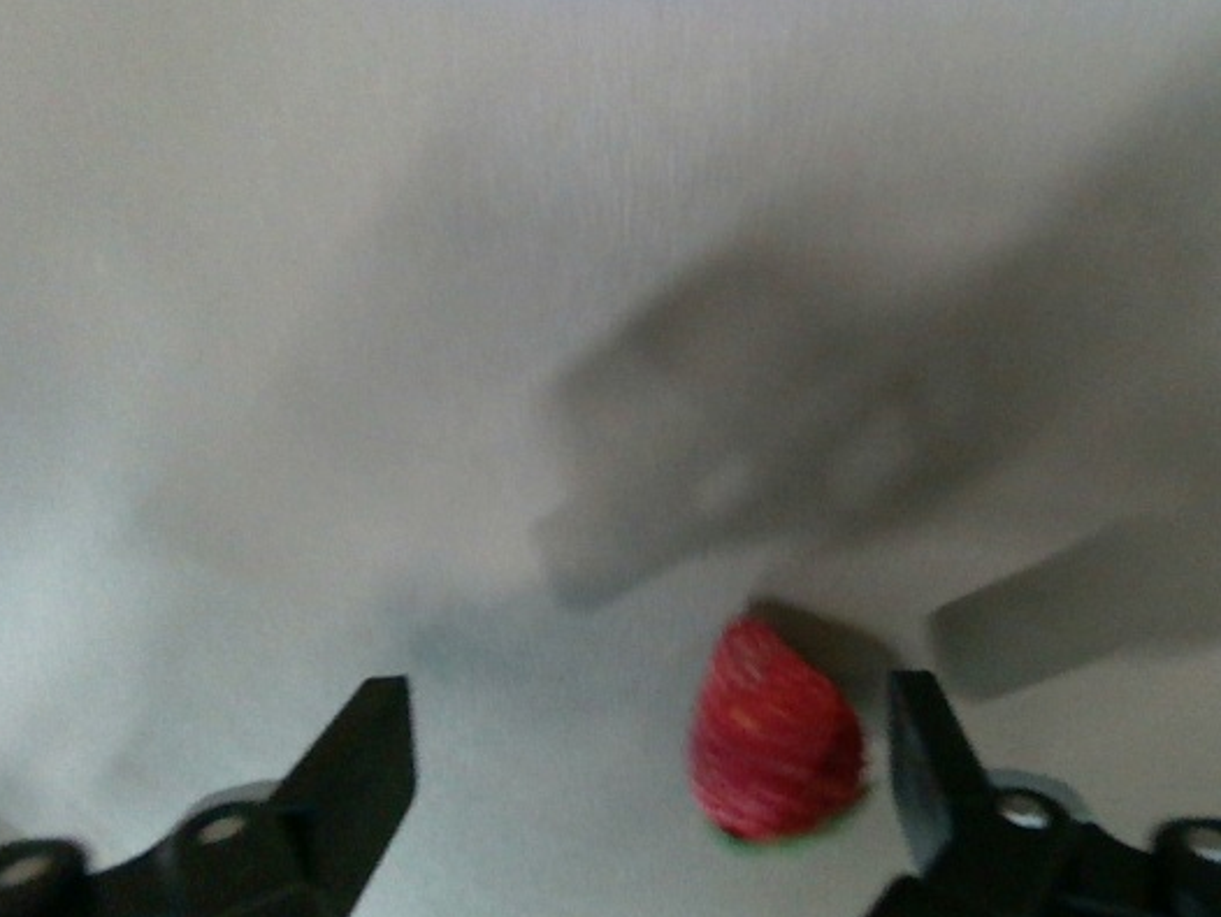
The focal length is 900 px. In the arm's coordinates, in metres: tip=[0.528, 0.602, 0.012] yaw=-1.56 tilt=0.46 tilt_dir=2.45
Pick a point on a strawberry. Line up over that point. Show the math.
Strawberry: pixel (778, 732)
Spot straight below the gripper: (683, 629)
Offset right in the image ≈ 0.025 m
Offset up in the image ≈ 0.004 m
Image right, in the arm's axes = (cos(yaw), sin(yaw)) = (cos(-1.56), sin(-1.56)) = (0.011, -1.000)
Image up, in the arm's axes = (-sin(yaw), cos(yaw)) = (1.000, 0.011)
Move = offset right × image right + offset up × image up = 0.025 × (0.011, -1.000) + 0.004 × (1.000, 0.011) = (0.004, -0.025) m
New position = tip + move = (0.528, 0.602) + (0.004, -0.025) = (0.532, 0.577) m
Distance to move = √(0.004² + (-0.025)²) = 0.025 m
Lined up already (within 0.02 m)? 0.025 ≥ 0.02, so no
